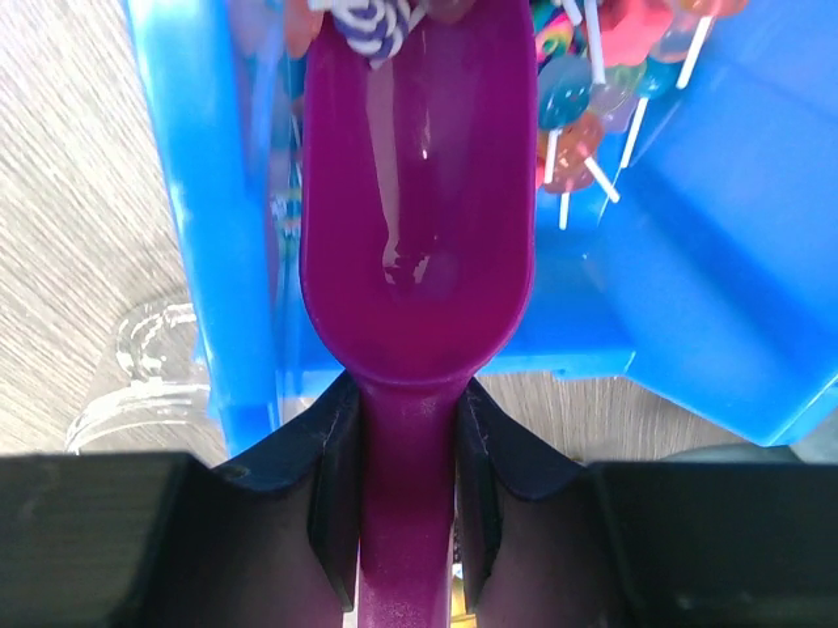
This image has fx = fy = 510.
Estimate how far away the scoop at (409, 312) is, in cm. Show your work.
Real size ≈ 4.9 cm
Opposite edges: (309, 311), (520, 315)
Size in the image = √((520 - 309)² + (315 - 311)²) = 211 px
Distance from the camera = focal length · real size / size in the image = 510 · 4.9 / 211 = 11.8 cm
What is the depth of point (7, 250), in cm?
18.2
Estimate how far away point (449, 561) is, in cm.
12.4
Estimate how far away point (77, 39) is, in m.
0.142
